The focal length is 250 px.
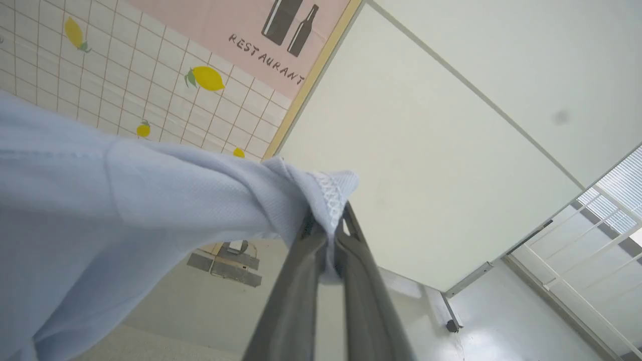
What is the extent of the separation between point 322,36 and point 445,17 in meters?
0.334

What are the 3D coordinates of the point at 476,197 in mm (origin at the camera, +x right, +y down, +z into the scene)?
(580, 71, 909)

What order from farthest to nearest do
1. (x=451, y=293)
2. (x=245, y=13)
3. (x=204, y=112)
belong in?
(x=451, y=293), (x=204, y=112), (x=245, y=13)

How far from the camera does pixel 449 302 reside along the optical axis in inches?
47.21

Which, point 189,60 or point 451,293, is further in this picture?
point 451,293

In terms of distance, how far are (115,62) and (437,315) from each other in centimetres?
149.1

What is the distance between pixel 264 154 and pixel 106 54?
407 millimetres

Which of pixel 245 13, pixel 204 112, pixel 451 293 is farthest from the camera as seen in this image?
pixel 451 293

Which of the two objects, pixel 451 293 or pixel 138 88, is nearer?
pixel 138 88

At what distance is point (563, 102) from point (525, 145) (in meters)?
0.155

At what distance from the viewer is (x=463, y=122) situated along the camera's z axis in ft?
2.437

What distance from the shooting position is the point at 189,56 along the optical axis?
532mm

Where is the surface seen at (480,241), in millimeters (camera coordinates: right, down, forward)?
(682, 270, 1039)

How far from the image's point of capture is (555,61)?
0.652m

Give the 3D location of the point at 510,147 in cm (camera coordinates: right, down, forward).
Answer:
(62.6, -10.4, 79.5)

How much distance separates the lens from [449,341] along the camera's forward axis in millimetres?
1046

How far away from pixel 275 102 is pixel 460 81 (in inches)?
20.06

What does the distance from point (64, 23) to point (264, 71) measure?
42.9 cm

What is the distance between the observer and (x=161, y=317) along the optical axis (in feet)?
2.008

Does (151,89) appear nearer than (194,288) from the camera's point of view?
Yes

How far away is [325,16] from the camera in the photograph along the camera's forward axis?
0.502 metres

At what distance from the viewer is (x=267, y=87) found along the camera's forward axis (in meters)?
0.572

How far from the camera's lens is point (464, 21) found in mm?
609
